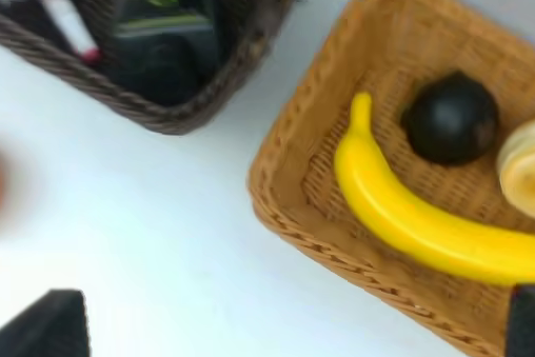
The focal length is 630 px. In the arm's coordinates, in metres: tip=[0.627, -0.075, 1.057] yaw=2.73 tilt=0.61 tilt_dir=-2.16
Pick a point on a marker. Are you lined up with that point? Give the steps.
Marker: pixel (71, 25)
Where the gripper would land if lowered vertically: (225, 302)
Error right in the picture ≈ -0.110 m
Error up in the picture ≈ 0.189 m
Picture right, in the arm's axes = (cos(yaw), sin(yaw)) = (cos(2.73), sin(2.73)) = (-0.916, 0.400)
Picture up, in the arm's axes = (-sin(yaw), cos(yaw)) = (-0.400, -0.916)
Move = error right × picture right + error up × picture up = -0.110 × (-0.916, 0.400) + 0.189 × (-0.400, -0.916) = (0.025, -0.217) m
Target = tip + move = (0.627, -0.075) + (0.025, -0.217) = (0.652, -0.292) m
Length of the move = √(0.025² + (-0.217)²) = 0.218 m
Lined up (within 0.02 m)? 0.218 ≥ 0.02, so no
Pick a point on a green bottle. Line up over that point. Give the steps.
Green bottle: pixel (165, 18)
Where the gripper would land if lowered vertically: (225, 302)
Error right in the picture ≈ -0.043 m
Error up in the picture ≈ 0.181 m
Picture right, in the arm's axes = (cos(yaw), sin(yaw)) = (cos(2.73), sin(2.73)) = (-0.916, 0.400)
Picture up, in the arm's axes = (-sin(yaw), cos(yaw)) = (-0.400, -0.916)
Move = error right × picture right + error up × picture up = -0.043 × (-0.916, 0.400) + 0.181 × (-0.400, -0.916) = (-0.033, -0.183) m
Target = tip + move = (0.627, -0.075) + (-0.033, -0.183) = (0.594, -0.258) m
Length of the move = √((-0.033)² + (-0.183)²) = 0.186 m
Lined up already (within 0.02 m)? 0.186 ≥ 0.02, so no
